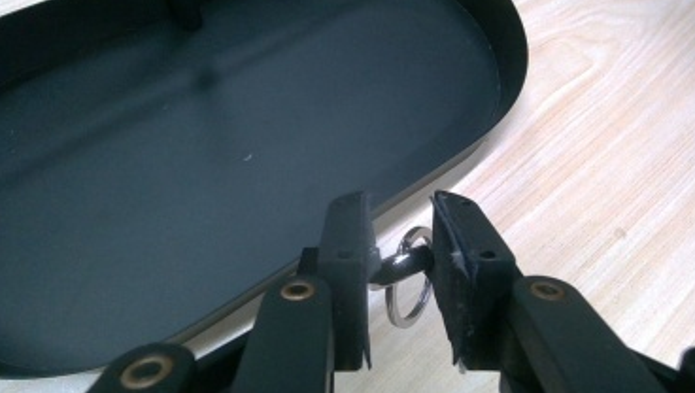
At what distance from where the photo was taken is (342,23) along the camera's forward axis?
23.5 cm

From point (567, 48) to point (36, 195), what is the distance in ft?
0.977

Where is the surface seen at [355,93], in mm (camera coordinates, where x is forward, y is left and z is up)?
(219, -5, 55)

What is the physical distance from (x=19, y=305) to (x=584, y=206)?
0.262 m

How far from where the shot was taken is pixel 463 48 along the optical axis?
0.240m

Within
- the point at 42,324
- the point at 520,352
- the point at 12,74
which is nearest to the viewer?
the point at 520,352

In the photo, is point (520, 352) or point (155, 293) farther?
point (155, 293)

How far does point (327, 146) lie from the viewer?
0.205m

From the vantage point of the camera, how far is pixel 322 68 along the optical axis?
0.726 ft

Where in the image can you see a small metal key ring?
[408,288]

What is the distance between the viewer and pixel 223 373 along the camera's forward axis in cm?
6.6

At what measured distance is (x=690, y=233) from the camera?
0.711 feet

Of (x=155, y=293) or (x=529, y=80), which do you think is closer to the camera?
(x=155, y=293)

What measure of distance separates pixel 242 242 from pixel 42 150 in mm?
99

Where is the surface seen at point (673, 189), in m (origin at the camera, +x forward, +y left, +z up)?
(0.226, -0.186, 0.004)

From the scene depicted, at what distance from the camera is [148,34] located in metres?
0.215

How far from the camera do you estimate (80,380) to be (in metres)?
0.156

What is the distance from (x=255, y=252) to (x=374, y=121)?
90 millimetres
